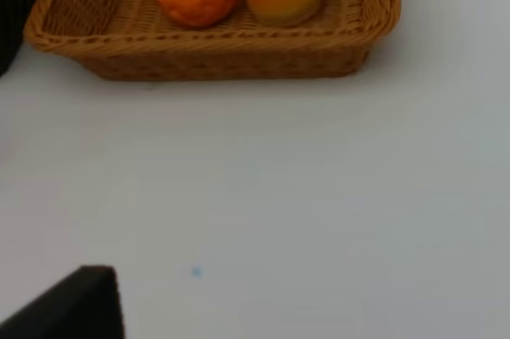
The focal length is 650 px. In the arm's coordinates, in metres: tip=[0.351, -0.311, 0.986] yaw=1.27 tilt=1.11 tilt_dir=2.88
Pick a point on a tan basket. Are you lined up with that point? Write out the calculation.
Tan basket: pixel (215, 62)
Spot straight below the gripper: below the image
Offset right in the image ≈ -0.129 m
Offset up in the image ≈ 0.336 m
Image right, in the arm's axes = (cos(yaw), sin(yaw)) = (cos(1.27), sin(1.27)) = (0.296, 0.955)
Image up, in the arm's axes = (-sin(yaw), cos(yaw)) = (-0.955, 0.296)
Move = offset right × image right + offset up × image up = -0.129 × (0.296, 0.955) + 0.336 × (-0.955, 0.296) = (-0.359, -0.024) m
Goal = tip + move = (0.351, -0.311) + (-0.359, -0.024) = (-0.008, -0.335) m
Distance to move = √((-0.359)² + (-0.024)²) = 0.360 m
Lined up (within 0.02 m)? 0.360 ≥ 0.02, so no
